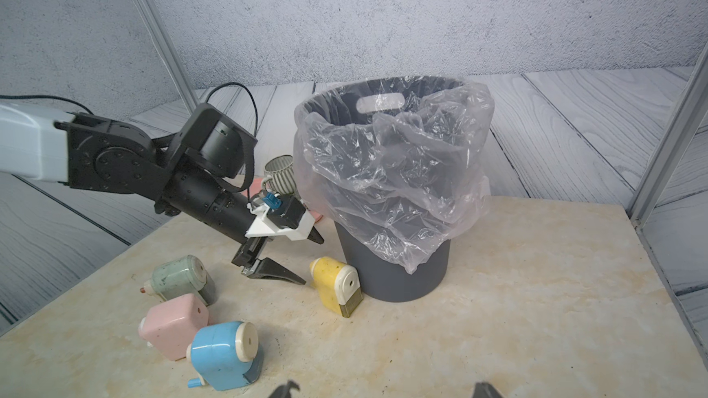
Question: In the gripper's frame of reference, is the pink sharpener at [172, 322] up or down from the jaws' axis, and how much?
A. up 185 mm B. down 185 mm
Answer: B. down 185 mm

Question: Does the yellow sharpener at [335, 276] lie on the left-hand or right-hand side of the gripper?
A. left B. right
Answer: A. left

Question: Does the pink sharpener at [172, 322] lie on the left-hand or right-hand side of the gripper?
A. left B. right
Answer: A. left

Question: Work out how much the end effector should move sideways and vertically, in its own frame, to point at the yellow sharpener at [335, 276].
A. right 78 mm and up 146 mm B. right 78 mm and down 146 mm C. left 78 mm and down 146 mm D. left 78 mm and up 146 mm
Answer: C. left 78 mm and down 146 mm

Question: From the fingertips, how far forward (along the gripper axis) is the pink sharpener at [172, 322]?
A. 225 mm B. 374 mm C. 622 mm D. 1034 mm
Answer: A. 225 mm

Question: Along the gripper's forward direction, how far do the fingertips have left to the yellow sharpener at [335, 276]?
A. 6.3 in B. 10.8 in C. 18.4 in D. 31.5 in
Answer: B. 10.8 in

